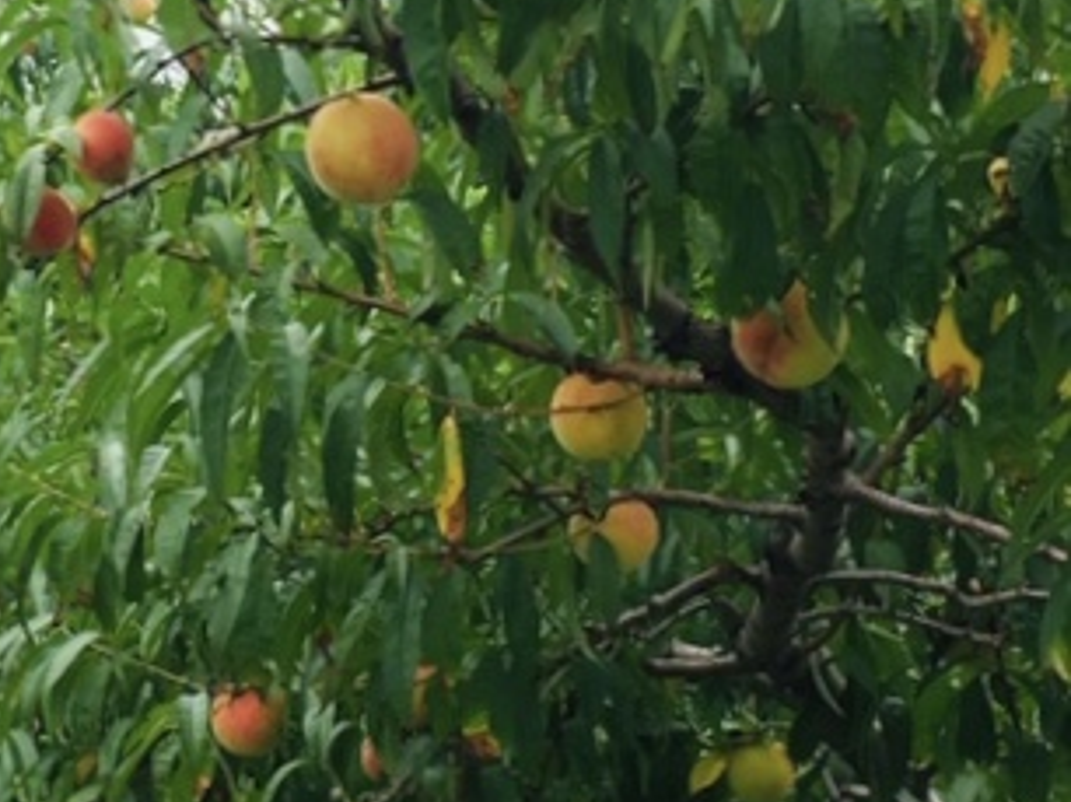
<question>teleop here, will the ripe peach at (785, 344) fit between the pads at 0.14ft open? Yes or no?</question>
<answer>no</answer>
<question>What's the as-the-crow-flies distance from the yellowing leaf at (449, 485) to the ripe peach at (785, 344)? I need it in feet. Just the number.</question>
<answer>1.0</answer>
